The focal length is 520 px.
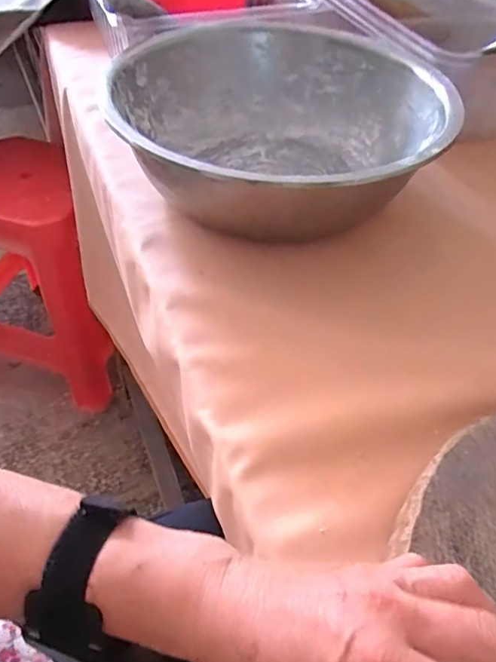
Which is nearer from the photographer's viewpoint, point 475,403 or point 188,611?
point 188,611

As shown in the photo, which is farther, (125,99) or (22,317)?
(22,317)

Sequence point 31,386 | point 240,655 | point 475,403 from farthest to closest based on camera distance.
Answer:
point 31,386
point 475,403
point 240,655

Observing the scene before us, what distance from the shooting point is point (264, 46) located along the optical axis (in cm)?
63.8

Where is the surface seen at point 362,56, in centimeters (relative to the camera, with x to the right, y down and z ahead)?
(13.0, -31.0, 60.7)

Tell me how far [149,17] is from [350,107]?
0.251 m

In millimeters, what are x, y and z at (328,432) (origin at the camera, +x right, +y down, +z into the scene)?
(56, 72, 368)

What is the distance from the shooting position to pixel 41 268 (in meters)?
1.002

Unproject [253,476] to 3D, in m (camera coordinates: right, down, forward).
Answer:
(0.004, 0.096, 0.343)

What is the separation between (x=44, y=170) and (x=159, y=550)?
0.937m

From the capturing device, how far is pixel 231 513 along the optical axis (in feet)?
1.106

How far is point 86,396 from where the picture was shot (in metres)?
1.230

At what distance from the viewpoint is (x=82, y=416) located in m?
1.193

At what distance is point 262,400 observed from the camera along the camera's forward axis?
1.261ft

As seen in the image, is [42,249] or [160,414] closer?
[160,414]

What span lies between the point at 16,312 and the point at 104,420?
1.487 ft

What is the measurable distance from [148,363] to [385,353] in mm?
438

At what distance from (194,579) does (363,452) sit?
0.564 ft

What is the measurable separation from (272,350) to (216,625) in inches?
9.19

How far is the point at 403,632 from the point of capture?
204 mm

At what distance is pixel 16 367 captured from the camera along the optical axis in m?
1.250

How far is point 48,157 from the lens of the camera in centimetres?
102.1

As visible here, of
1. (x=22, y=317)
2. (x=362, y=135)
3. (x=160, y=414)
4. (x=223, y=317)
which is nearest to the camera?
(x=223, y=317)
